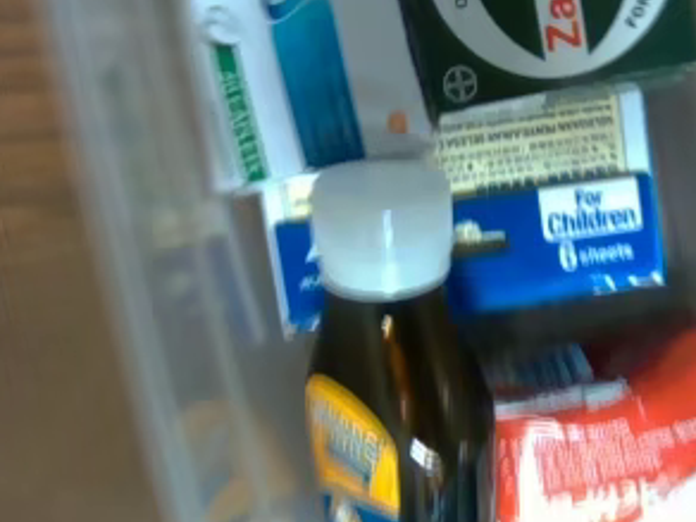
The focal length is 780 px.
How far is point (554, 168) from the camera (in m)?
0.198
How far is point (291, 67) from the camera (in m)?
0.165
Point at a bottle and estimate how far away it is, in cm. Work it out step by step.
Position in the image: (396, 394)
Edges: (308, 385), (482, 382)
Apparent size = sqrt((482 - 308)^2 + (385 - 382)^2) = 174 px
Real size ≈ 4.0 cm
Depth = focal length * real size / apparent size = 780 * 4.0 / 174 = 17.9 cm
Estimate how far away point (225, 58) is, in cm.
16.5
